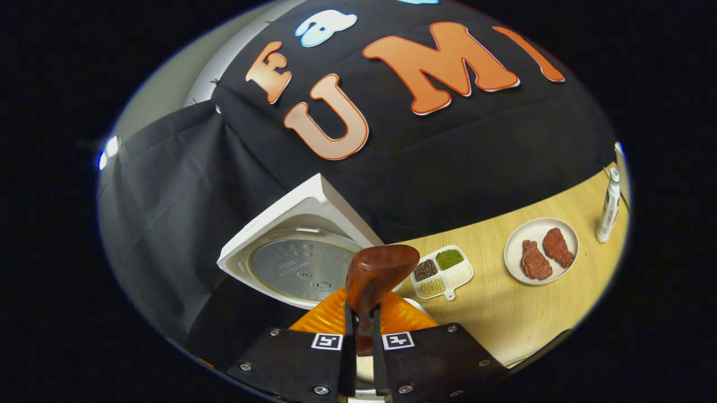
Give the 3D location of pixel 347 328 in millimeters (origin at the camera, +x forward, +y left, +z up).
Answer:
(77, 7, -76)

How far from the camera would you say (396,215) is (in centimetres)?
74.1

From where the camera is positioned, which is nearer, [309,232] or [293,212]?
[293,212]

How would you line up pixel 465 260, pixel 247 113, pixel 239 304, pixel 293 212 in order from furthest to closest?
pixel 247 113
pixel 239 304
pixel 465 260
pixel 293 212

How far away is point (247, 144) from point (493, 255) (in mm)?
1172

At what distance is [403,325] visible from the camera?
78 millimetres

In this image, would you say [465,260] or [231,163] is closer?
[465,260]

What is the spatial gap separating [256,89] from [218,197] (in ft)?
1.875

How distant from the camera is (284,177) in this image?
842 millimetres

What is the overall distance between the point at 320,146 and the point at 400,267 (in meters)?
0.664

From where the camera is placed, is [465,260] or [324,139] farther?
[324,139]

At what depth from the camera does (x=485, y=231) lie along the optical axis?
45.9cm

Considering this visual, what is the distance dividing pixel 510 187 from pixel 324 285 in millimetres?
625

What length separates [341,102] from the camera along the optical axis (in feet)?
1.600

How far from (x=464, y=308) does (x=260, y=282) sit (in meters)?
0.425

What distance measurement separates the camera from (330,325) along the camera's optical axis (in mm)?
79

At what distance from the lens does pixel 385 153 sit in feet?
1.861

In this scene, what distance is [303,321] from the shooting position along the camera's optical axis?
80 millimetres

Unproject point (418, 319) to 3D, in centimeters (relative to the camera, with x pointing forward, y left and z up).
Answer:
(8.2, -3.5, -7.6)

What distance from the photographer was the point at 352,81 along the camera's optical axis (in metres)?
0.424

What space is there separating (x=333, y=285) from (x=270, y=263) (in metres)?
0.098

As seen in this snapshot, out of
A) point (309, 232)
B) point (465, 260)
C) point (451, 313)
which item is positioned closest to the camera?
point (309, 232)

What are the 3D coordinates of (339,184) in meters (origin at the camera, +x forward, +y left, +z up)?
(0.746, 0.087, 0.102)
